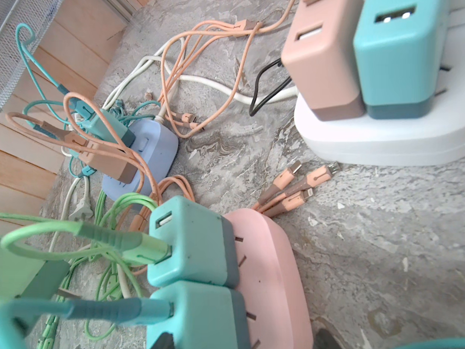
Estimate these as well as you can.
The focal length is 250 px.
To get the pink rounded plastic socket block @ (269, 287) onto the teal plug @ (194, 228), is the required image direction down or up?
Up
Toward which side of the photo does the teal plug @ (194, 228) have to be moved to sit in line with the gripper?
Right
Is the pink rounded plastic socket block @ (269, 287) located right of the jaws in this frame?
Yes
